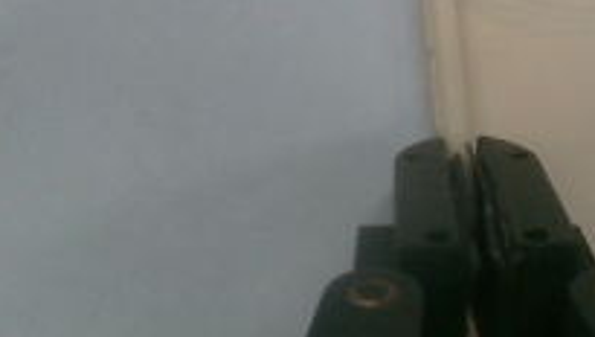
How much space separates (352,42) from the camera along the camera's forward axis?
0.116m

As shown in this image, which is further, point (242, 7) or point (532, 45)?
point (242, 7)

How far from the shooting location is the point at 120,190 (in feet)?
0.378

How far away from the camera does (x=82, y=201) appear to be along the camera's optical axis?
0.379 feet

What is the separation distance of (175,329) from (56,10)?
2.40 inches

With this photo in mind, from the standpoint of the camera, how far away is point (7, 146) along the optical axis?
11.7 centimetres

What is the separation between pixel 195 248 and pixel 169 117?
24 millimetres

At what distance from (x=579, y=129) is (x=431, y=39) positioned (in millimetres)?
29

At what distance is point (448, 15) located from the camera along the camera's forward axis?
0.099 m

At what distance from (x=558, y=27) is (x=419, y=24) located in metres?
0.025

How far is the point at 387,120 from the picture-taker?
114 millimetres

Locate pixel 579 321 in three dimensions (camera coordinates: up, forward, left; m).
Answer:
(-0.016, 0.064, -0.030)

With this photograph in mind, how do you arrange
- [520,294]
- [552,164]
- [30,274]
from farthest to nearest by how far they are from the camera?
1. [30,274]
2. [552,164]
3. [520,294]

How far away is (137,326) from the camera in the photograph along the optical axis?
112 millimetres

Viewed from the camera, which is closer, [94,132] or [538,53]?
[538,53]

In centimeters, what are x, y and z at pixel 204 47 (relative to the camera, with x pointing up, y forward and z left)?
(2.2, 11.8, 1.6)

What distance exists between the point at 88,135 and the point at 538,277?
8.1 centimetres

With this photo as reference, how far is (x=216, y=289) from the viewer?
0.112 metres

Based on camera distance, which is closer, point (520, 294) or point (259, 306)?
point (520, 294)

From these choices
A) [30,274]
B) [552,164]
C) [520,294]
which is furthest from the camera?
[30,274]

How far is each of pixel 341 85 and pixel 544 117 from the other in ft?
0.124

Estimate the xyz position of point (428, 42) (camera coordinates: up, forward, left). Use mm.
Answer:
(22, 107, -23)

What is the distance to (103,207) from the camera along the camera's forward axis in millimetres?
115
